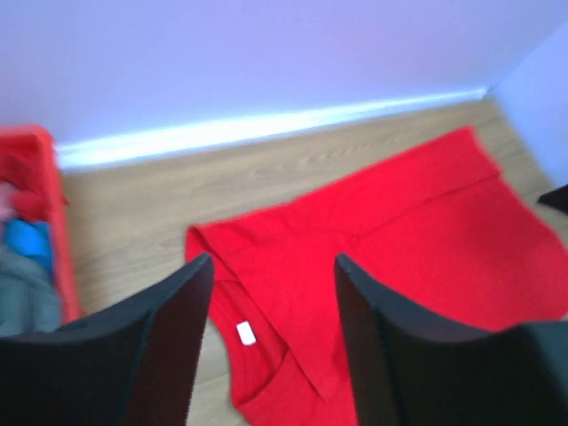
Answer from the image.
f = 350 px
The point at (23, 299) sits 302 mm from the camera.
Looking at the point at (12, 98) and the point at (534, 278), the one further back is the point at (534, 278).
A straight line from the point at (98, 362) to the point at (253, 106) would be 528 mm long.
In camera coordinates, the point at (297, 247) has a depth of 497 mm.
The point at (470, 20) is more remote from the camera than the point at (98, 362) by 486 mm.
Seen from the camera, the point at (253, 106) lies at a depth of 549 mm.
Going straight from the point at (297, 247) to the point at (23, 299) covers 316 mm.
